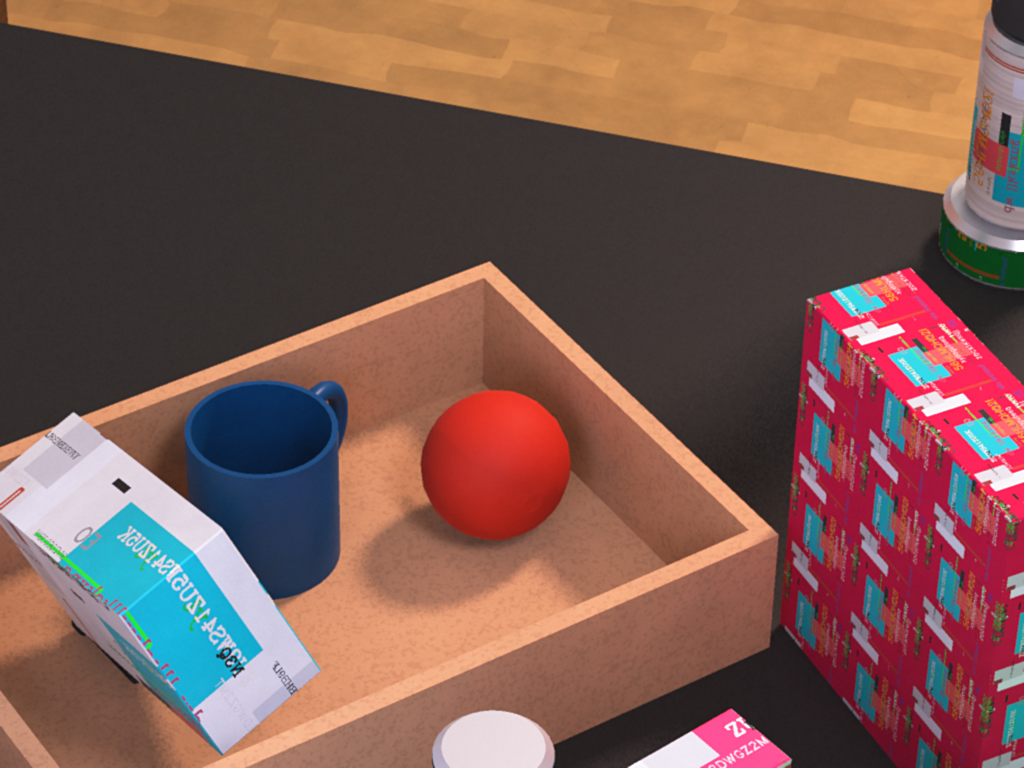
### How far do you reckon the box at (152,582) is from the mug at (274,506)? Report lengths in feet. Answer in a sentence.
The direct distance between the box at (152,582) and the mug at (274,506) works out to 0.6 ft.

### Can you tell how far the box at (152,582) is from the camera? Report lengths in feet. Answer in a sentence.
From the lens, the box at (152,582) is about 5.3 ft away.

### Say the depth of the spot at pixel (377,642). Report lengths in feet. Answer in a sentence.
The estimated depth of the spot at pixel (377,642) from the camera is 5.9 ft.

### What is the depth value of the spot at pixel (214,697)? Report lengths in feet. Answer in a sentence.
The depth at the spot at pixel (214,697) is 5.4 ft.

### i need the depth for the spot at pixel (405,74)
Report lengths in feet. Answer in a sentence.
Looking through the camera, the spot at pixel (405,74) is about 11.4 ft away.

### From the camera, how far is the mug at (274,506)? Report lengths in feet. Answer in a sentence.
From where the picture was taken, the mug at (274,506) is about 5.8 ft away.

